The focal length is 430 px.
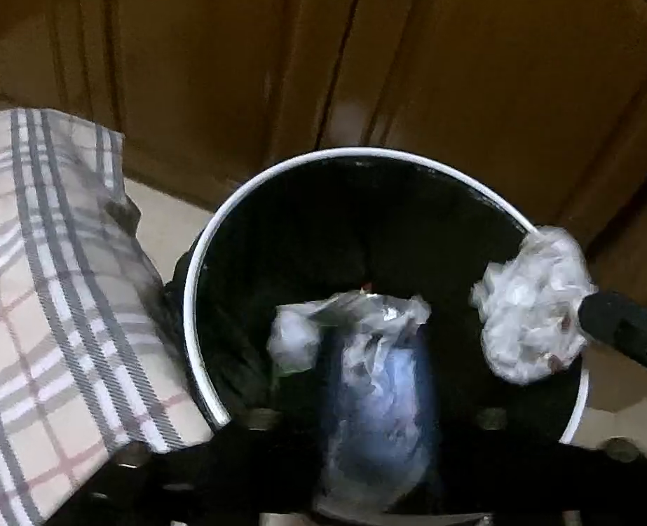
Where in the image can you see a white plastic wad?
[535, 308]

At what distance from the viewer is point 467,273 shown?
0.909 ft

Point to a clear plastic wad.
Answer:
(293,336)

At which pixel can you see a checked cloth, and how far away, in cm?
(9, 259), 17.9 cm

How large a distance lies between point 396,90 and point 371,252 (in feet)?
1.015

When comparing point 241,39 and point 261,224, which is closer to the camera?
point 261,224

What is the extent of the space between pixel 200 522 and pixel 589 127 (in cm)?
57.3

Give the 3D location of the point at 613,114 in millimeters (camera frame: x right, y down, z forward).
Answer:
(358, -182, 429)

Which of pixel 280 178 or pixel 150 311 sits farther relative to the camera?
pixel 280 178

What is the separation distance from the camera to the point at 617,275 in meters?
0.602

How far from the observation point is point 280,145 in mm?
642

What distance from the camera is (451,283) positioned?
291mm

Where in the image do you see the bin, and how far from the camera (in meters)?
(205, 259), 0.186 meters

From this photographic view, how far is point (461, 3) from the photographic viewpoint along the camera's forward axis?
0.400 m

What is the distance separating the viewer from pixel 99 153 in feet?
0.984

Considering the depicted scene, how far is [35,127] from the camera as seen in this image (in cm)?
25.1

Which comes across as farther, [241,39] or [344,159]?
[241,39]

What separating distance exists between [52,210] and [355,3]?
0.406 meters

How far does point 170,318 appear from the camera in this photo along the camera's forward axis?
207mm

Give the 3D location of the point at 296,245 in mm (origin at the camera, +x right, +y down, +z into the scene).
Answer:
(-17, -11, 262)

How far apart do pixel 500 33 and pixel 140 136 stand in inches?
24.59
